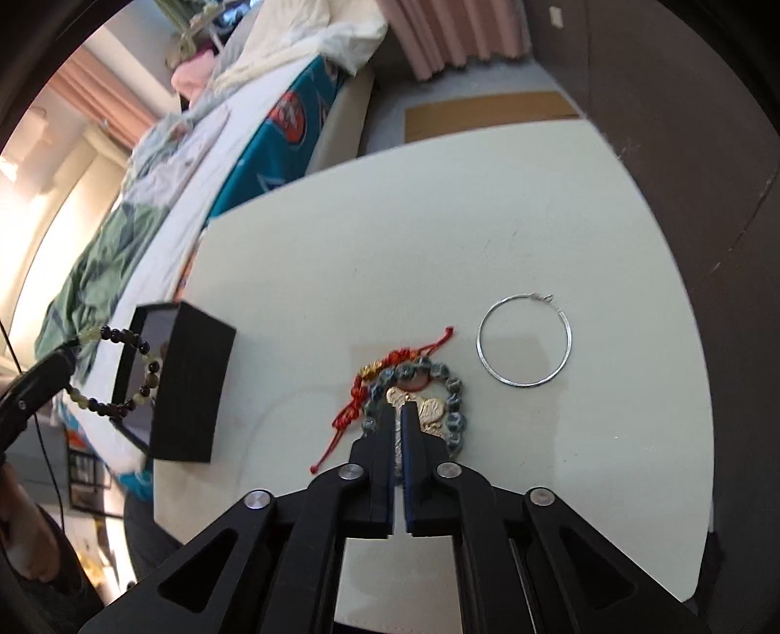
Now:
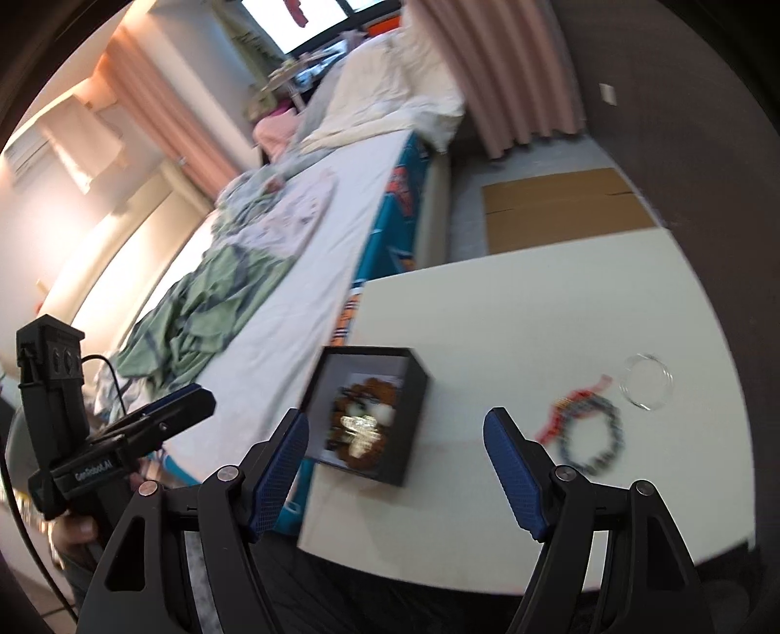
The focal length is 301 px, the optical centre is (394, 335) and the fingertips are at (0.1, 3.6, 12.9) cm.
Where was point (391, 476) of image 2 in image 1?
[176, 451]
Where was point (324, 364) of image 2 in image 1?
[143, 325]
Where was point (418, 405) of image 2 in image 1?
[221, 366]
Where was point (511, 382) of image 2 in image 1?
[328, 336]
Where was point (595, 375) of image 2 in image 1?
[441, 327]
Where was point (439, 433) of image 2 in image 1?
[241, 401]
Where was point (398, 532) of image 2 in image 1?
[209, 513]
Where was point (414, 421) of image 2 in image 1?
[218, 386]
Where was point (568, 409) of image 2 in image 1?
[378, 380]
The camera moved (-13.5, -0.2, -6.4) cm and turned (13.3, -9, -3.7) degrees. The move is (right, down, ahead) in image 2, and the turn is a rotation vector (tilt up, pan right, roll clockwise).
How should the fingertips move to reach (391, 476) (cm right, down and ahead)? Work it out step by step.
In image 1: (176, 451)
Lens distortion: too large to triangulate
Depth ≈ 22.9 cm
Right of the camera ≈ -0.2 cm
Down from the camera ≈ 11.6 cm
Offset = (right, down, depth) − fingertips = (-0.2, 11.6, 22.9) − (0.1, 3.6, 12.9) = (-0.3, 8.0, 10.0) cm
Between the fingers? no
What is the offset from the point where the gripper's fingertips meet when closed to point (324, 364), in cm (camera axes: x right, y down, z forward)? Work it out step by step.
In image 1: (143, 325)
Lens distortion: too large to triangulate
Depth ≈ 31.2 cm
Right of the camera = (x − centre x) × depth ÷ focal length = (324 − 394) × 31.2 ÷ 301 = -7.3 cm
Down from the camera = (y − centre y) × depth ÷ focal length = (364 − 335) × 31.2 ÷ 301 = 3.0 cm
Offset = (right, down, depth) − fingertips = (-7.3, 3.0, 31.2) − (0.1, 3.6, 12.9) = (-7.4, -0.6, 18.3) cm
Between the fingers? no
